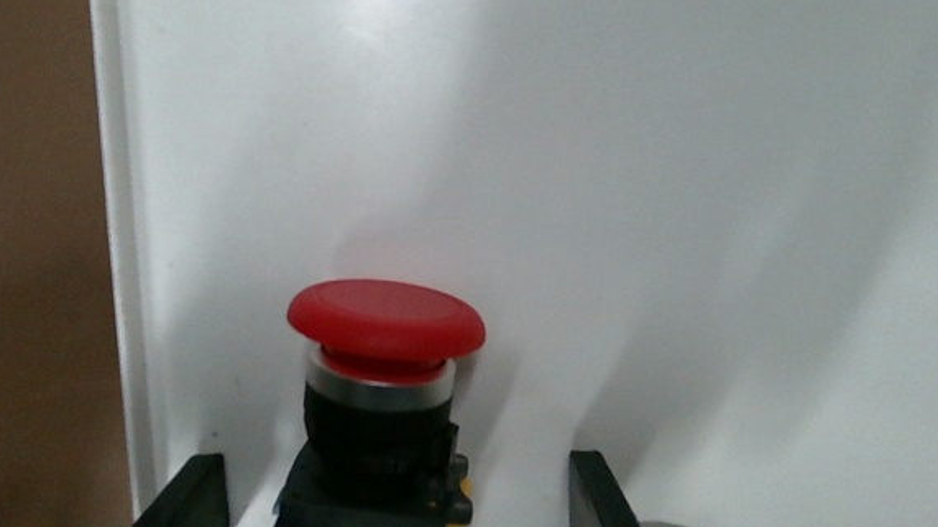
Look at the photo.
**how far away is the button at pixel (385, 316) from the camera in this shot
I need it in cm.**
13.1

**how far left right up down to get on the button at pixel (385, 316)
I need it in cm. Use signs: + is right and down.**
(-0.1, -4.7)

